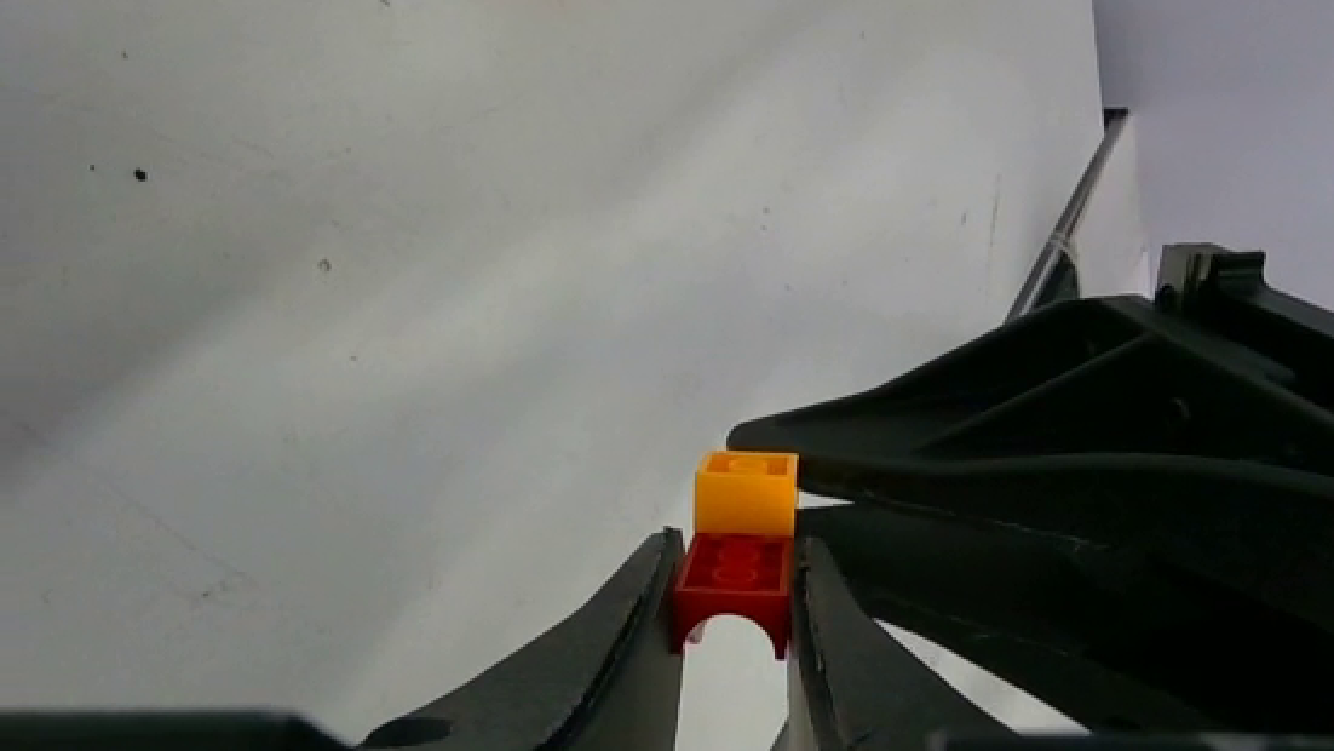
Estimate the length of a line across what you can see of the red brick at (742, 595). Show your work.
Real size ≈ 1.5 cm
Edges: (673, 592), (789, 598)
Apparent size = sqrt((789 - 673)^2 + (598 - 592)^2) = 116 px
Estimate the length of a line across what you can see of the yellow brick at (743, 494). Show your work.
Real size ≈ 1.6 cm
Edges: (696, 494), (795, 494)
Apparent size = 795 - 696 = 99 px
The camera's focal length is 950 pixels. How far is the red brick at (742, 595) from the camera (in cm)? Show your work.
Depth = focal length * real size / apparent size = 950 * 1.5 / 116 = 12.3 cm
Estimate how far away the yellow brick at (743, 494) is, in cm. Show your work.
Depth = focal length * real size / apparent size = 950 * 1.6 / 99 = 15.4 cm
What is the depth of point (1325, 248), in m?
0.766
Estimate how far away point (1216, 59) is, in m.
0.703
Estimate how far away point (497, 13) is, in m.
0.248
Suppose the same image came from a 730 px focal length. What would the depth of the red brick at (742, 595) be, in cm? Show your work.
Depth = focal length * real size / apparent size = 730 * 1.5 / 116 = 9.4 cm
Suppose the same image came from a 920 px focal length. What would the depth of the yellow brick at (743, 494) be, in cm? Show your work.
Depth = focal length * real size / apparent size = 920 * 1.6 / 99 = 14.9 cm
